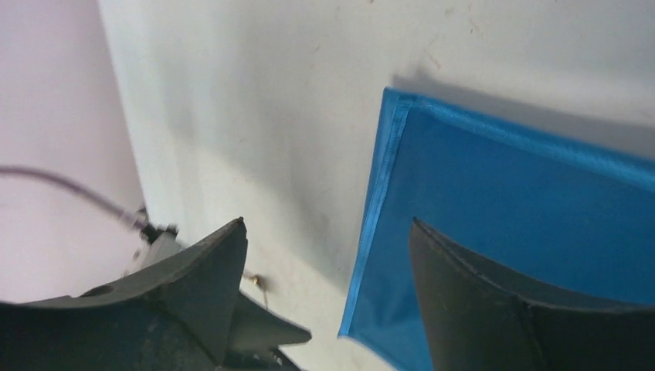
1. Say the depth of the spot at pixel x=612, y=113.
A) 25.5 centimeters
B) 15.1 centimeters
B
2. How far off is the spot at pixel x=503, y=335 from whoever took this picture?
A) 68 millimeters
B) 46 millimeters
A
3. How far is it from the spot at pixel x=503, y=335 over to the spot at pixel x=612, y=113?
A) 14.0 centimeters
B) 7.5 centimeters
A
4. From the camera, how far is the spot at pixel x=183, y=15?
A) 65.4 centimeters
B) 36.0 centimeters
B
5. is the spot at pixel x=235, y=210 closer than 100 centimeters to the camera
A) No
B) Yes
B
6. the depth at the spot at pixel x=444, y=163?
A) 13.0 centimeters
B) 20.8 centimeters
B
